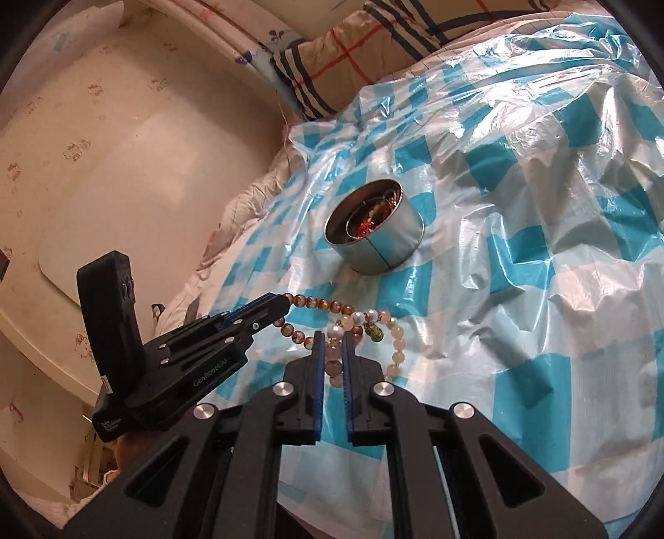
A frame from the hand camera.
Distance (the surface at (535, 345), the surface at (474, 102)) (centimetres)	34.1
camera depth of the surface at (443, 229) (centimetres)	21.6
more distant of the surface at (259, 202) / the surface at (294, 473)	surface at (259, 202)
depth at the surface at (278, 368) (centimetres)	22.2
the surface at (535, 345) range from camera (centimetres)	9.3
